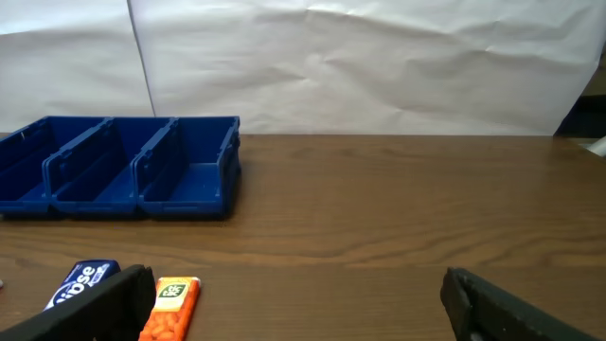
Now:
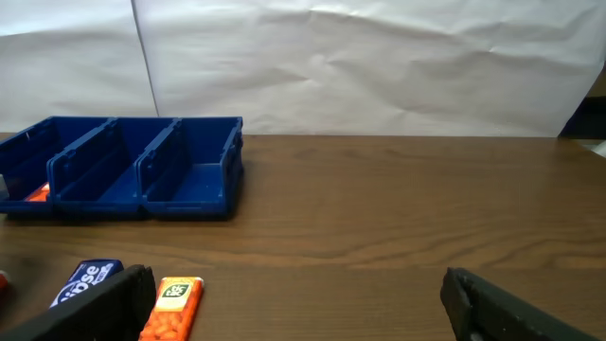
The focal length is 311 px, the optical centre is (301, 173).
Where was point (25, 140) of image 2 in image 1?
[20, 140]
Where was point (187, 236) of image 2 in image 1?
[184, 236]
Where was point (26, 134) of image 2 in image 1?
[20, 134]
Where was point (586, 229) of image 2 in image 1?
[582, 227]
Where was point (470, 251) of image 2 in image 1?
[466, 249]
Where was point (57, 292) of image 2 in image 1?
[52, 293]
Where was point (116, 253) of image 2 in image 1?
[113, 253]
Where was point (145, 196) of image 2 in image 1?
[141, 196]
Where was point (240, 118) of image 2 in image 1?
[237, 118]
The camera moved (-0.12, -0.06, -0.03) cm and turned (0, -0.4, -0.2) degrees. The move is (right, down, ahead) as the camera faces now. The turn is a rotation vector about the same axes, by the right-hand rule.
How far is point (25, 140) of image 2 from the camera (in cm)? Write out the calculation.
In image 1: (20, 140)
Lens distortion: small
Without the rotation = (20, 140) rotated by (0, 0.4, 0.2) degrees = (24, 139)
Parallax in x = 24 − 25 = -1 px, too small to triangulate
Depth ≈ 41.8 cm
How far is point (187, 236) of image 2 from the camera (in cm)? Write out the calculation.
In image 1: (184, 236)
Lens distortion: small
Without the rotation = (184, 236) rotated by (0, 0.4, 0.2) degrees = (186, 235)
Parallax in x = 186 − 187 = -1 px, too small to triangulate
Depth ≈ 36.2 cm
